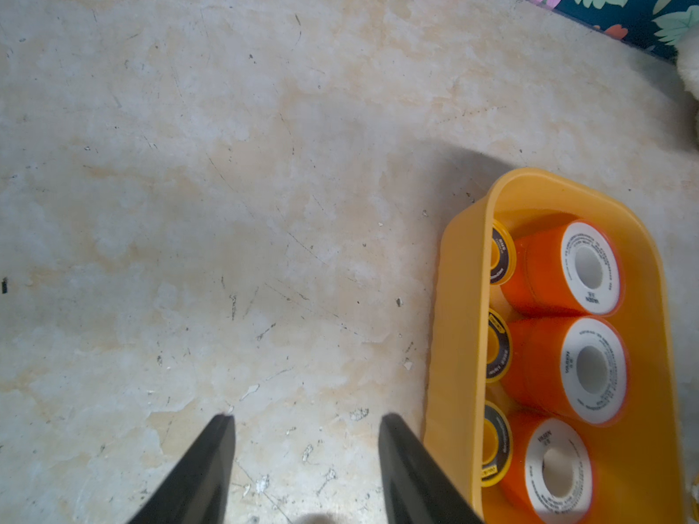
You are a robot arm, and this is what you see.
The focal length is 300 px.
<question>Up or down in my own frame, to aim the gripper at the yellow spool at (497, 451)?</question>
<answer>Down</answer>
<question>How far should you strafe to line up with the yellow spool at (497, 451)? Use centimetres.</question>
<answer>Right 13.1cm</answer>
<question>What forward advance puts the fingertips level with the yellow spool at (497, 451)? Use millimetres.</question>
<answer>67mm</answer>
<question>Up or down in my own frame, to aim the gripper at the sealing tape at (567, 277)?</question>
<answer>Down</answer>
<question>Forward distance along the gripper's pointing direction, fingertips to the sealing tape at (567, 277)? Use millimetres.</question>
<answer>126mm</answer>
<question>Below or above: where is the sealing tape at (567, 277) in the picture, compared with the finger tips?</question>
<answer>Above</answer>
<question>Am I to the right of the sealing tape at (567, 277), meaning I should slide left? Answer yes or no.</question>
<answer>No</answer>
